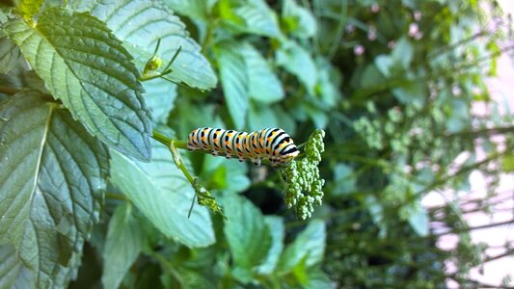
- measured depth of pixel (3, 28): 333 mm
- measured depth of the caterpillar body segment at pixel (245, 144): 299 mm
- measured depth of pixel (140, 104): 323 mm
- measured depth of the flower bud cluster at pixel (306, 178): 297 mm
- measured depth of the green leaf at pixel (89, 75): 328 mm
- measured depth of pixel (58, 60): 332 mm
